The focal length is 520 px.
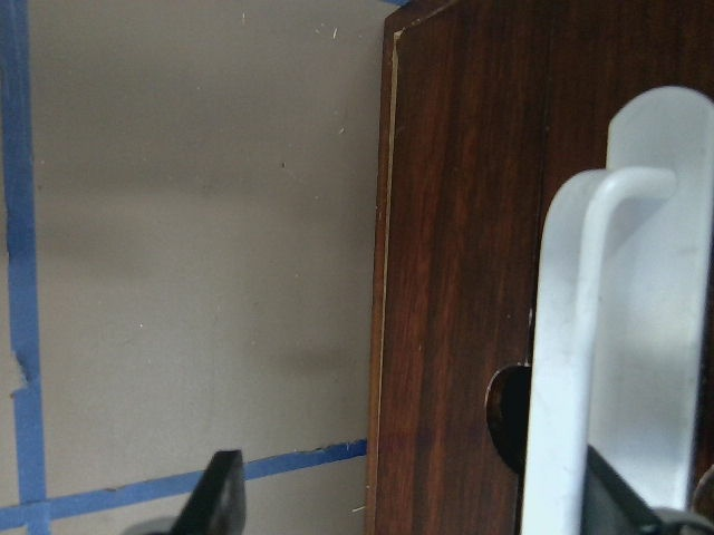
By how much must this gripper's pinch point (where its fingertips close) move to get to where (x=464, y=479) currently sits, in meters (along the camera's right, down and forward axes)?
(0.031, 0.029, 0.053)

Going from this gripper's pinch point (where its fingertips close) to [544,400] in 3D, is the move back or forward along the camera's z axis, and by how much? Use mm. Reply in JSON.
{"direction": "back", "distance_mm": 33}

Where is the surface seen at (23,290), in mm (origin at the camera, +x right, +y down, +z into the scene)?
(-136, 10, 205)

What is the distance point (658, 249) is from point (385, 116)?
16.7 centimetres

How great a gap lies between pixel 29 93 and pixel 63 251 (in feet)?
0.206

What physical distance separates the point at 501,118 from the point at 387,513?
0.203 metres

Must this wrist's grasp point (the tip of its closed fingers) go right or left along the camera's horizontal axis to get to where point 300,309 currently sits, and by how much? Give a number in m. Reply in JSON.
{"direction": "left", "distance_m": 0.043}

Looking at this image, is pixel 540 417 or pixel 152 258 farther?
pixel 152 258

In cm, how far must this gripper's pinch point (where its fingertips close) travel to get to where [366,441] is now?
13.5

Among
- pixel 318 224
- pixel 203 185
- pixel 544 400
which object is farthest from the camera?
pixel 318 224

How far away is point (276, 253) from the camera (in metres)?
0.253

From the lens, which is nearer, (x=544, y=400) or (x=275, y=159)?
(x=544, y=400)

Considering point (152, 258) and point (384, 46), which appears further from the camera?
point (384, 46)

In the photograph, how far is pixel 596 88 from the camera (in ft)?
0.503

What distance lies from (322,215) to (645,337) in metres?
0.164

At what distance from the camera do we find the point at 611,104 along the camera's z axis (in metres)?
0.149

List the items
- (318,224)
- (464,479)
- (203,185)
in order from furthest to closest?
(318,224) → (203,185) → (464,479)

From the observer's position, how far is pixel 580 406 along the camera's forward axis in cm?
12.2

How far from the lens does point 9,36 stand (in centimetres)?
19.4

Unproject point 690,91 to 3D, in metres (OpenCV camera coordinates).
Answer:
(0.079, -0.042, 0.124)

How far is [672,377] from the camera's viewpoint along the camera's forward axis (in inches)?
5.11

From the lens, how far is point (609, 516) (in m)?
0.116

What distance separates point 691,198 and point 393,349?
16.3 cm

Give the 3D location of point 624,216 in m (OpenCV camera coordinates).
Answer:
(0.069, -0.013, 0.137)

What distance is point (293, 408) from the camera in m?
0.266

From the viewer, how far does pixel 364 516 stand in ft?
0.964

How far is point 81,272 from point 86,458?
81mm
